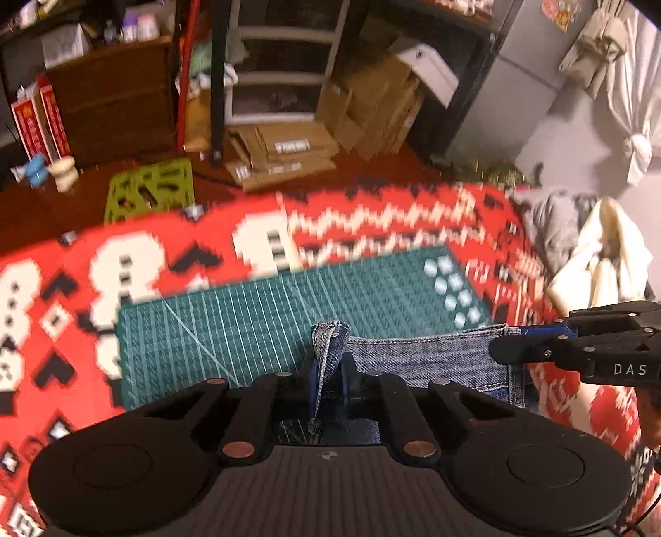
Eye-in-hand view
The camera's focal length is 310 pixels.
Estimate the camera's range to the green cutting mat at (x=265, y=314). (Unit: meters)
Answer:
0.214
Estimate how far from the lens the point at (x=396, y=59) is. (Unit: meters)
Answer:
0.888
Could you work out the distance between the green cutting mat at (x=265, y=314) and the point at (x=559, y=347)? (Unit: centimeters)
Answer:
19.9
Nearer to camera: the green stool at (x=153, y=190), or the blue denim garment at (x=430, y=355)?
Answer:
blue denim garment
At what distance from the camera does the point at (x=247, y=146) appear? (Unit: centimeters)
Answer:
103.5
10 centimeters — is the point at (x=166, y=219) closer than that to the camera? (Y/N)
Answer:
N
